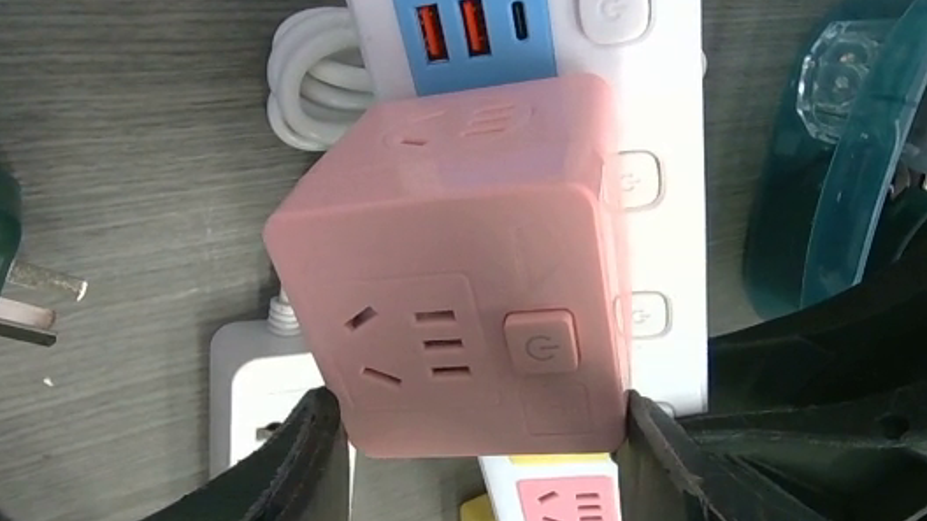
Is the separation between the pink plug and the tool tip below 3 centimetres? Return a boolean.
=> false
